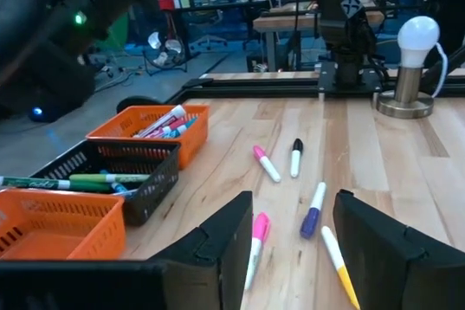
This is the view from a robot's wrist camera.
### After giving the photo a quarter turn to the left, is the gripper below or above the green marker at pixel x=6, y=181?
above

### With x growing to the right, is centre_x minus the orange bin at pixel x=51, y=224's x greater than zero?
yes

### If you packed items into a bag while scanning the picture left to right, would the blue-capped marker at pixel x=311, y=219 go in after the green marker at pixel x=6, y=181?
yes

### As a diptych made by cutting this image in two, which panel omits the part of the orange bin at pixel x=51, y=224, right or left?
right

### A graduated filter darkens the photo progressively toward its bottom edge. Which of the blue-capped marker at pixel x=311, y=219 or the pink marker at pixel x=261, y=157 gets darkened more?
the blue-capped marker

